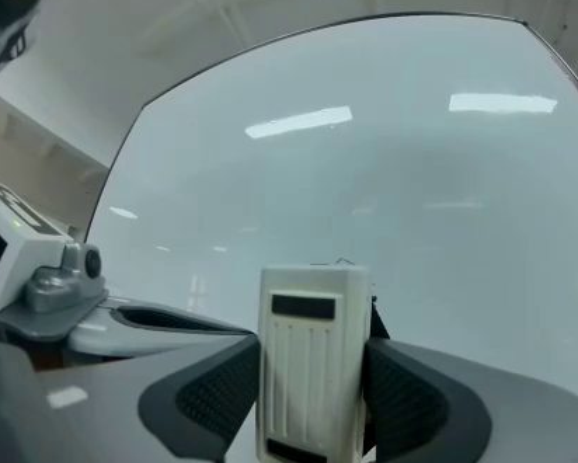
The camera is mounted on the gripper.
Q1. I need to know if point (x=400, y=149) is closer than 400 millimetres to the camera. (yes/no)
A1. Yes

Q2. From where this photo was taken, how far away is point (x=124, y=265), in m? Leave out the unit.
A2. 0.417

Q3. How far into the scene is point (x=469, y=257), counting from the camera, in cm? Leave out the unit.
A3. 18.8

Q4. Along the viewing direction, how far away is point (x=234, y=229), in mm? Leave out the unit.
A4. 318

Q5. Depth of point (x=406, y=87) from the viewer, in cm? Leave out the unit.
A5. 27.1

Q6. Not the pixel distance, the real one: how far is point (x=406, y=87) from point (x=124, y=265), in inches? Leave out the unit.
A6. 25.6

